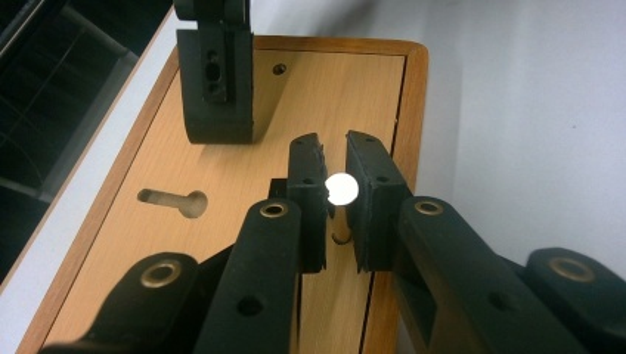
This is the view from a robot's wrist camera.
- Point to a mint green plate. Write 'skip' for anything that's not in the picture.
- skip
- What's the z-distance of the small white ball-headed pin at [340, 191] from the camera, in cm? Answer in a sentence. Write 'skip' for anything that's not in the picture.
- The small white ball-headed pin at [340, 191] sits 8.8 cm from the camera.
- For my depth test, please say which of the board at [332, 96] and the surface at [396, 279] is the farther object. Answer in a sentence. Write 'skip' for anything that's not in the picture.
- Ranking the board at [332, 96] and the surface at [396, 279] by depth, the farther comes out as the board at [332, 96].
